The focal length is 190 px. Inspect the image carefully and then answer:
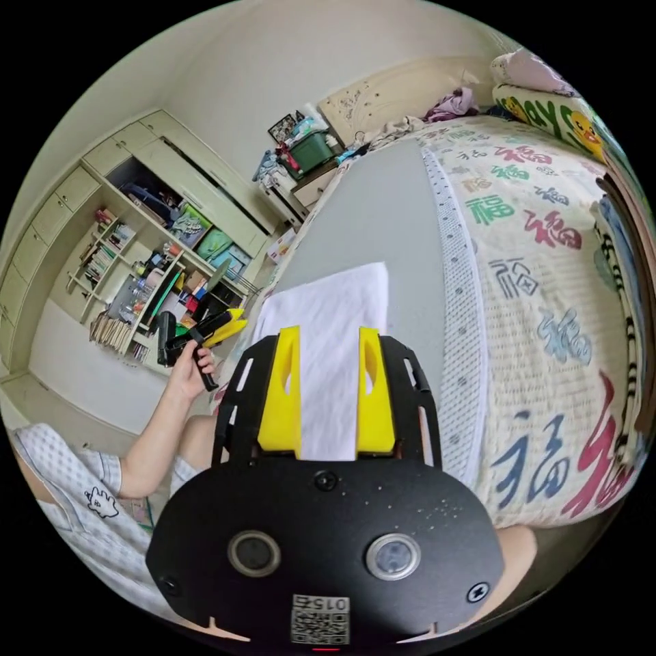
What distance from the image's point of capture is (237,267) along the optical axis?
256.6cm

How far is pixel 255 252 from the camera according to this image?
265.1 centimetres

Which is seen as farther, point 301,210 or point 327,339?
point 301,210

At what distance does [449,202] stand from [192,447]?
1004mm

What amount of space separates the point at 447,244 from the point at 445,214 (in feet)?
0.42

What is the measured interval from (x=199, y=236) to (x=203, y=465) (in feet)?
8.66

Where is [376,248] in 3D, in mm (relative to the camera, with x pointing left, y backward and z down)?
(-111, -437, -212)

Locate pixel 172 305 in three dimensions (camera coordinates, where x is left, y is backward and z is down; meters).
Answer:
(2.104, -2.040, -0.391)

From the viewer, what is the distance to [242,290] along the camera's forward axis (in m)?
2.45

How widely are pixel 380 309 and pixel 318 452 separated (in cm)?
24.2

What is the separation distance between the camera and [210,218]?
2016mm

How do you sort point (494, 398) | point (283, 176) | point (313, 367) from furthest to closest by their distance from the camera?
point (283, 176)
point (313, 367)
point (494, 398)

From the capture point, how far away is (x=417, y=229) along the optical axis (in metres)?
0.39

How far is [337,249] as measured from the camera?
1.759 feet

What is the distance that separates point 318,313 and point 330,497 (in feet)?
1.19

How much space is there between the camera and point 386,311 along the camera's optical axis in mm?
328

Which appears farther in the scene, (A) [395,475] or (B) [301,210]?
(B) [301,210]

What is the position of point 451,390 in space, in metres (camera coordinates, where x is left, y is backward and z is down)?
(-0.159, -0.219, 0.072)

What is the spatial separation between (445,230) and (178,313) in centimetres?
286.5

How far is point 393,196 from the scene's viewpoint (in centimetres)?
53.0

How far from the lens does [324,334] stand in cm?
35.8

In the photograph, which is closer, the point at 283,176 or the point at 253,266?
the point at 283,176

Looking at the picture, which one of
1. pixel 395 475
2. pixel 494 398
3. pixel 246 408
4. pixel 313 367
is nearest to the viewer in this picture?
pixel 395 475
